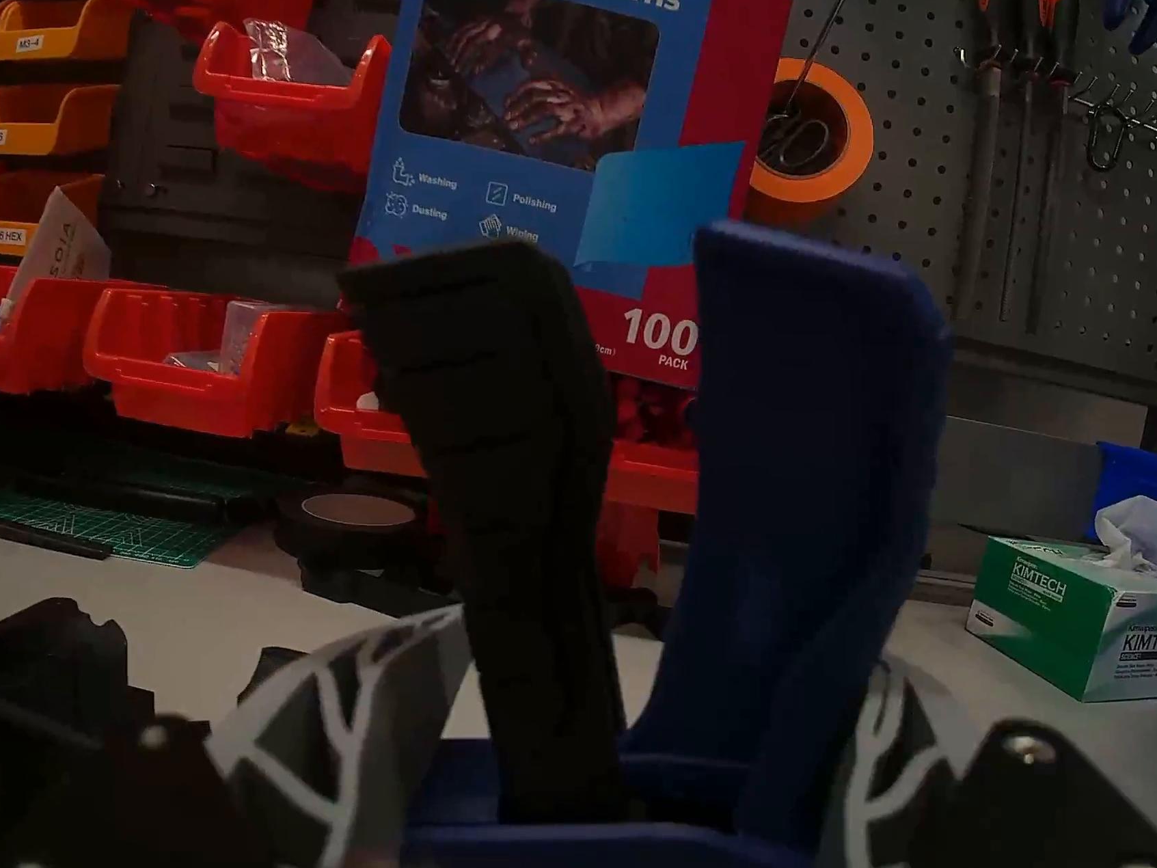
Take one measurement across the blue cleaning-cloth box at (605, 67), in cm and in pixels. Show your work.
Actual span ~ 17.8 cm
Edge pixels: (398, 17), (767, 106)
Span in pixels = sqrt((767 - 398)**2 + (106 - 17)**2) = 380 px
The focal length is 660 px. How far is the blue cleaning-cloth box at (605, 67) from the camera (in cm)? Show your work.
Distance = focal length * actual span / span in pixels = 660 * 17.8 / 380 = 30.9 cm
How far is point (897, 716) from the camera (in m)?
0.093
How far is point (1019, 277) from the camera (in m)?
0.503
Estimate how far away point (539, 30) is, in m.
0.292
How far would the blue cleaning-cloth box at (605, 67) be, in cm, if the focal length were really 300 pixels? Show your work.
Distance = focal length * actual span / span in pixels = 300 * 17.8 / 380 = 14.1 cm
